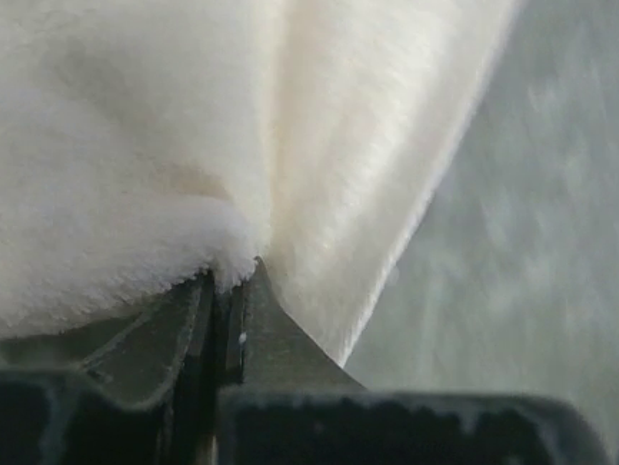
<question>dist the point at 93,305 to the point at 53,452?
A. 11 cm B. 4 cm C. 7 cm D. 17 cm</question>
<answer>A</answer>
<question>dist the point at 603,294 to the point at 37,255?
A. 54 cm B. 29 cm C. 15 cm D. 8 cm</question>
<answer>B</answer>
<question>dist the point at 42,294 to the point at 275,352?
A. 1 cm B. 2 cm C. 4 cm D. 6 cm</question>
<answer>D</answer>
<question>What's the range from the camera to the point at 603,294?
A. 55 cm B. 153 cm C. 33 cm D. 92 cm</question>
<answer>C</answer>
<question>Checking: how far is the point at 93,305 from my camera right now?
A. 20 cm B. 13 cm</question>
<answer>B</answer>
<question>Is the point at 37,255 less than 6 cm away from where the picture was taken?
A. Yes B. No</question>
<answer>B</answer>
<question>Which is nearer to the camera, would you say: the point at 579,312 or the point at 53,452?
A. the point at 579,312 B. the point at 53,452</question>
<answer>B</answer>
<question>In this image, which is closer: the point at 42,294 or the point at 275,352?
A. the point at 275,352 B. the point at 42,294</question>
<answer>A</answer>
